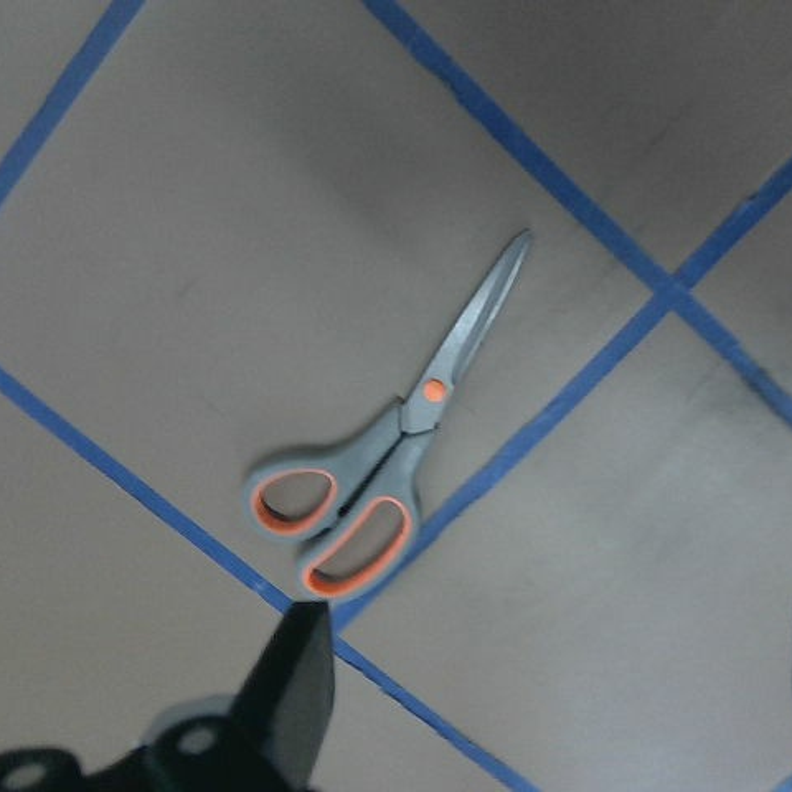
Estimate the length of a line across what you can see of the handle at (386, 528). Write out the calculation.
Physical span ~ 3.1 cm
Edges: (357, 502), (407, 547)
Apparent span = sqrt((407 - 357)**2 + (547 - 502)**2) = 67 px
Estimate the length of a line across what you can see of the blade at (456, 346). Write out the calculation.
Physical span ~ 9.6 cm
Edges: (410, 432), (519, 232)
Apparent span = sqrt((519 - 410)**2 + (432 - 232)**2) = 228 px
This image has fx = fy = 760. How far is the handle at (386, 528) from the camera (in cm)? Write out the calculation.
Depth = focal length * physical span / apparent span = 760 * 3.1 / 67 = 35.2 cm
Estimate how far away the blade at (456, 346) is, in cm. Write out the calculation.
Depth = focal length * physical span / apparent span = 760 * 9.6 / 228 = 32.0 cm
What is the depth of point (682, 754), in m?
0.380
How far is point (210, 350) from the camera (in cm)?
32.8
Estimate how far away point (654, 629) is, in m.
0.364
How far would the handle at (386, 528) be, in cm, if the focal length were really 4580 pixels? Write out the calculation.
Depth = focal length * physical span / apparent span = 4580 * 3.1 / 67 = 211.9 cm
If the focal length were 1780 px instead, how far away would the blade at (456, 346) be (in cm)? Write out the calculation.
Depth = focal length * physical span / apparent span = 1780 * 9.6 / 228 = 74.9 cm
